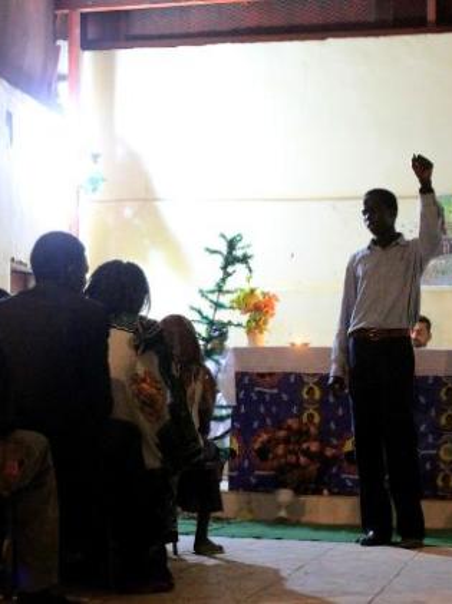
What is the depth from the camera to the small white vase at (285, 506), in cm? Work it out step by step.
Edges: (284, 487), (286, 521)
Physical size parallel to the image plane: about 20.0 cm
Apparent size = sqrt((286 - 284)^2 + (521 - 487)^2) = 34 px
Focal length: about 1290 px
Depth = focal length * physical size / apparent size = 1290 * 20.0 / 34 = 758.8 cm
